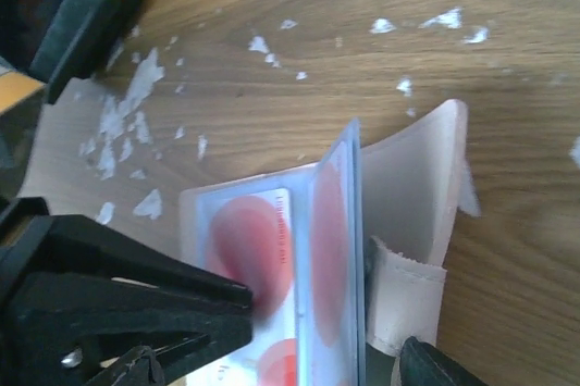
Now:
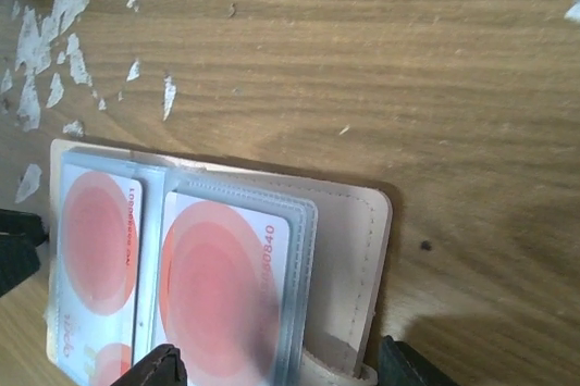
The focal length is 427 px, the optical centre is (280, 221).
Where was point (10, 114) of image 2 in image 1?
[92, 169]
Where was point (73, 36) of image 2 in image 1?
[139, 112]
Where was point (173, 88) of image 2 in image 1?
[205, 141]
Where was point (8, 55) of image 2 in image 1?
[92, 128]
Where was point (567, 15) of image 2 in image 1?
[398, 88]
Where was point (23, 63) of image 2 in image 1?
[104, 132]
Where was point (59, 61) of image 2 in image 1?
[129, 129]
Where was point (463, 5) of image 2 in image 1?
[354, 85]
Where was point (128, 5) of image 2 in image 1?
[177, 91]
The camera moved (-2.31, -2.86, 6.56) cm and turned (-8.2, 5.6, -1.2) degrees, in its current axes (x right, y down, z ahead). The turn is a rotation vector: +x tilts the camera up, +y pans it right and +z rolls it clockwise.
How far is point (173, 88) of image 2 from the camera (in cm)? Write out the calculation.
Same point in image 1: (205, 141)
Lens distortion: small
With the camera's turn undone = (205, 141) rotated by (8.2, -5.6, 1.2) degrees = (160, 71)
Shift in y = 71 - 88 = -17 px
Pixels from centre = 71 - 221 = -150 px
Depth = (focal length * move down - pixels from centre * move ahead) / shift = (427 * (-2.86) - (-150) * 6.56) / (-17) = (-1221.22 - (-984)) / (-17) = -237.22 / (-17) = 14.0 cm
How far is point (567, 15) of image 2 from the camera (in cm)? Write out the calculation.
Same point in image 1: (398, 88)
Lens distortion: small
With the camera's turn undone = (398, 88) rotated by (8.2, -5.6, 1.2) degrees = (363, 24)
Shift in x = 363 - 567 = -204 px
Pixels from centre = 363 - 280 = 83 px
Depth = (focal length * move right - pixels from centre * move ahead) / shift = (427 * (-2.31) - 83 * 6.56) / (-204) = (-986.37 - 544.48) / (-204) = -1530.85 / (-204) = 7.5 cm
